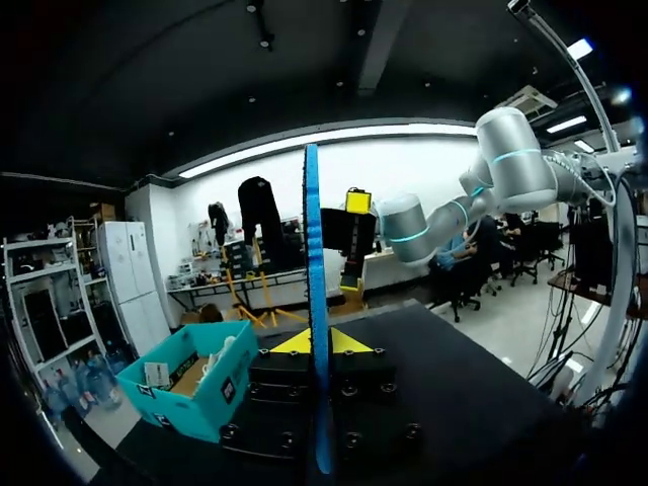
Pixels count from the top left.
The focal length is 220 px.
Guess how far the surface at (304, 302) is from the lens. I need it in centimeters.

approximately 332 cm

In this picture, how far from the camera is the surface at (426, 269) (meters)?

approximately 3.36 m

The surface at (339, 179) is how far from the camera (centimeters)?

approximately 311 cm

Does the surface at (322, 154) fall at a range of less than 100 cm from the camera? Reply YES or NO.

NO

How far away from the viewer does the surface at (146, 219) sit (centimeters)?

approximately 255 cm

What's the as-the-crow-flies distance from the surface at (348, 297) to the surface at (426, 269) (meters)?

approximately 1.62 m

